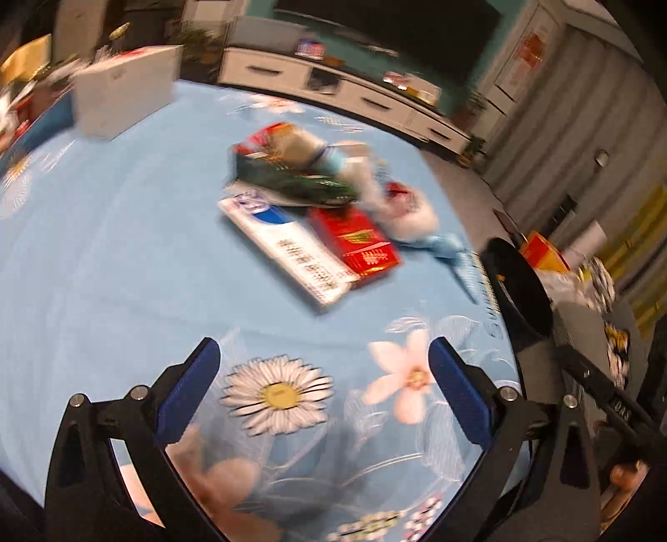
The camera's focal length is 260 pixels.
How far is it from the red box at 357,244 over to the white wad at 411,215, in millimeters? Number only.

71

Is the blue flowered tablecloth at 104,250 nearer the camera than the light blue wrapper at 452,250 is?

yes

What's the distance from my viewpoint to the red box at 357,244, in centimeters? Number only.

24.1

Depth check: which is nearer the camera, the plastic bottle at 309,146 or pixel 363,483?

pixel 363,483

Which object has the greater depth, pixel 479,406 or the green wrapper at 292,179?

green wrapper at 292,179

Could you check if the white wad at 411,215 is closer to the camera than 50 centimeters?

yes

